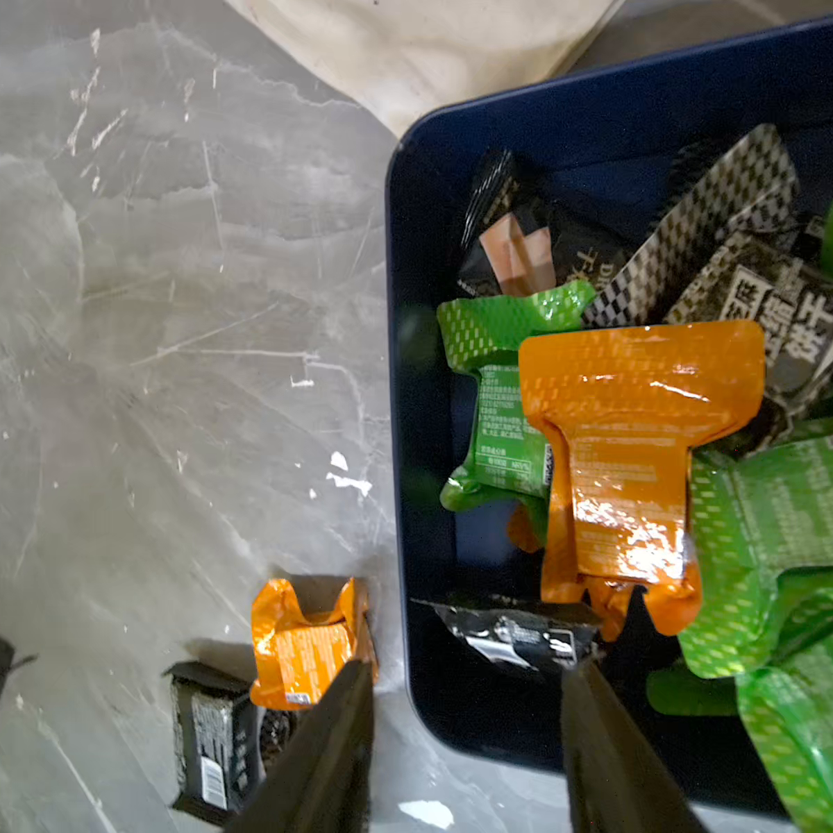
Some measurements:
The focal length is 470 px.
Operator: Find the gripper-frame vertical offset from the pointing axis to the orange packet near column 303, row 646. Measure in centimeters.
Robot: 9.5 centimetres down.
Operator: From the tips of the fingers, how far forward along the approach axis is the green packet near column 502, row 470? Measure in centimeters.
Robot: 8.4 centimetres.
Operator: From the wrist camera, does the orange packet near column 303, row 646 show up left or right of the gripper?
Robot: Left.
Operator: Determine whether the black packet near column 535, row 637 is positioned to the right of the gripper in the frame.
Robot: Yes.
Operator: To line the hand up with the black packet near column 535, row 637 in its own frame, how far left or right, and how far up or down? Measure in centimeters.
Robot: 2.2 centimetres right, then 2.7 centimetres down.
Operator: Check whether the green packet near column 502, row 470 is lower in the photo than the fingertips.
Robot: No.
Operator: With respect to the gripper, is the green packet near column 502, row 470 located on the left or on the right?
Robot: Right.
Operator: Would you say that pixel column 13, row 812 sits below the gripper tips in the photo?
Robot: Yes.
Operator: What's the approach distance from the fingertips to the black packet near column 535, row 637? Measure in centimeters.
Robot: 3.4 centimetres.
